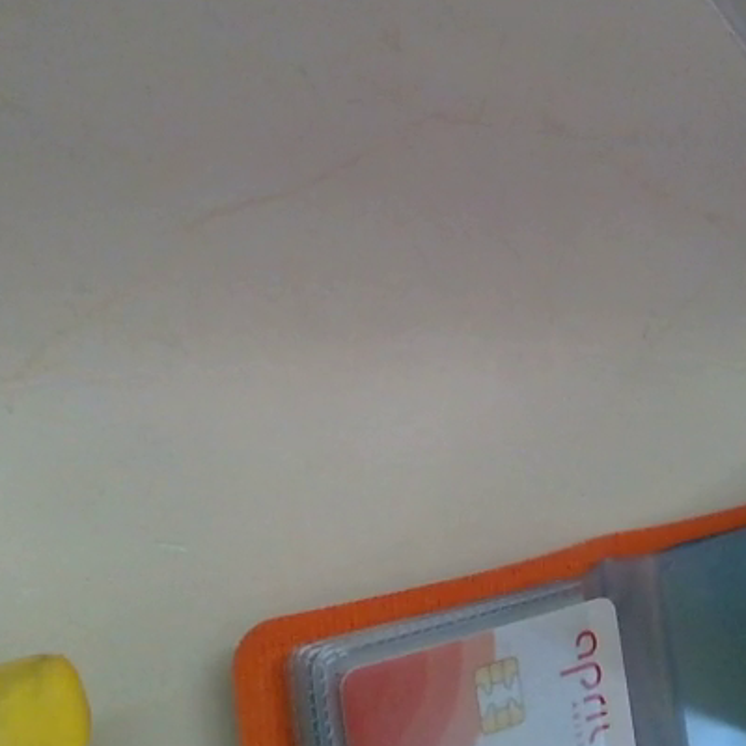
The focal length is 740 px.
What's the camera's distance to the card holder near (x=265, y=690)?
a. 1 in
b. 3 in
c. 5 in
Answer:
c
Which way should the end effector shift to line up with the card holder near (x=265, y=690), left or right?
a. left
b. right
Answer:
a
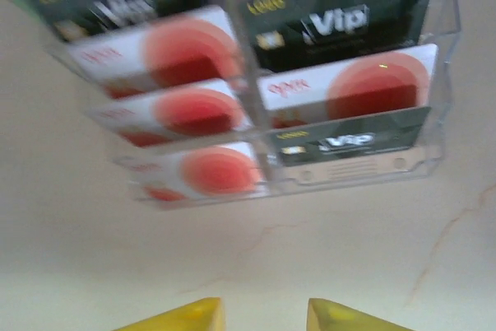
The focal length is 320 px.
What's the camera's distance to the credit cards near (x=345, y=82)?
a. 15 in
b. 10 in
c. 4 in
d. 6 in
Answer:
d
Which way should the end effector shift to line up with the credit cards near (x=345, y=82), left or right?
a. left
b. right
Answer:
b
